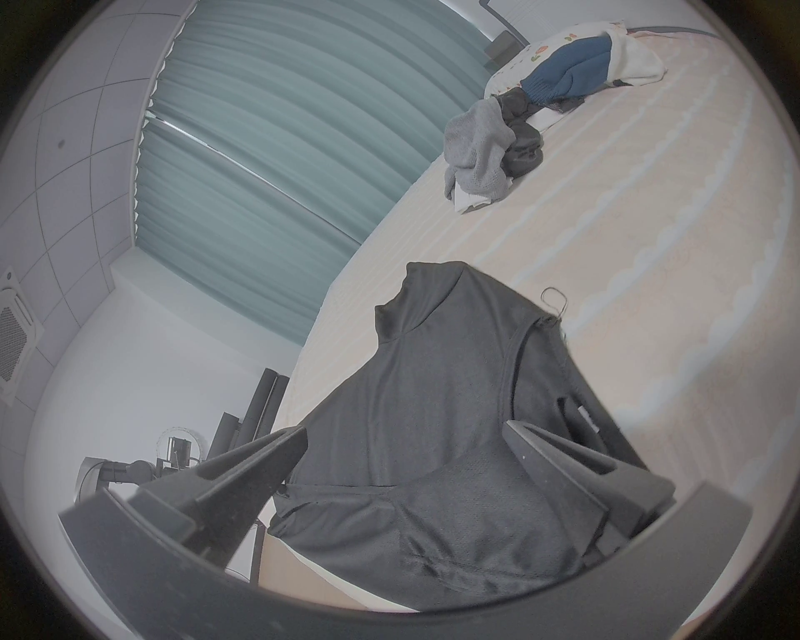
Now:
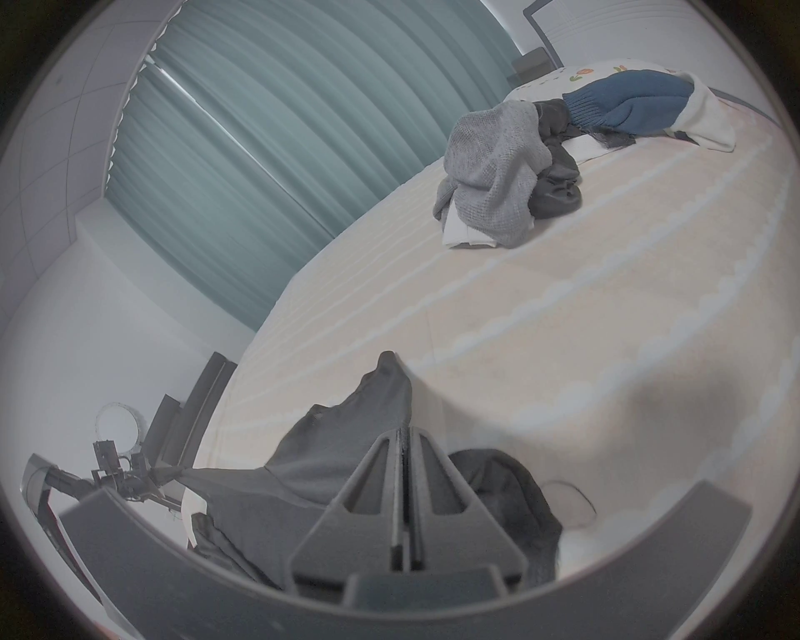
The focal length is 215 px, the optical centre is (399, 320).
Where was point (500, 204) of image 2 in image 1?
[484, 173]
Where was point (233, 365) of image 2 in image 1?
[284, 378]
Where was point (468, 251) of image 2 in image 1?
[474, 211]
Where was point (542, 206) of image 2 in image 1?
[515, 168]
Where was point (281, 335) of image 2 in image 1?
[336, 323]
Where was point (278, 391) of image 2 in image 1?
[347, 353]
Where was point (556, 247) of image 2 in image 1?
[526, 190]
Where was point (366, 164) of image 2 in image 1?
[377, 172]
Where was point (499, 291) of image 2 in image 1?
[495, 225]
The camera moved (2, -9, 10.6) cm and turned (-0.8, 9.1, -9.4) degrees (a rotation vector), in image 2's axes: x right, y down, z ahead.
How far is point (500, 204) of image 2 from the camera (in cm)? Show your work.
In image 1: (484, 173)
Lens distortion: too large to triangulate
Estimated depth ≈ 17.6 cm
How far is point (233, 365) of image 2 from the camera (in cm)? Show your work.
In image 1: (284, 378)
Lens distortion: too large to triangulate
Estimated depth ≈ 187.6 cm
